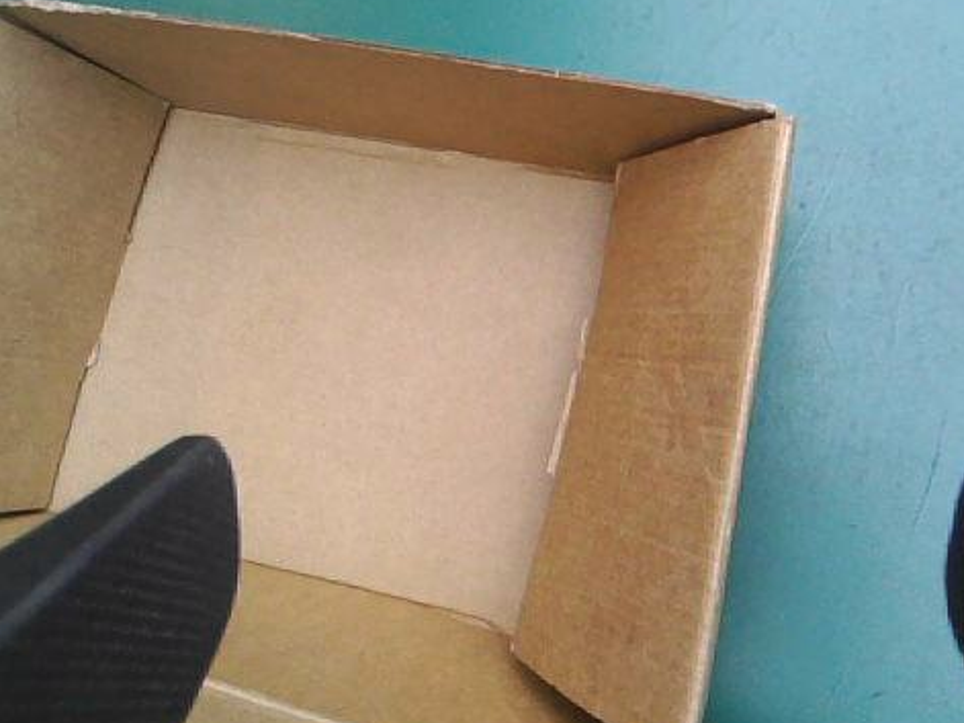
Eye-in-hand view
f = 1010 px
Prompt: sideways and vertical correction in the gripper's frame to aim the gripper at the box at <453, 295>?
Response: 5.4 cm to the left / 8.5 cm down

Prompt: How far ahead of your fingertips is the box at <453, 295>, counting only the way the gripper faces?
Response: about 26.2 cm

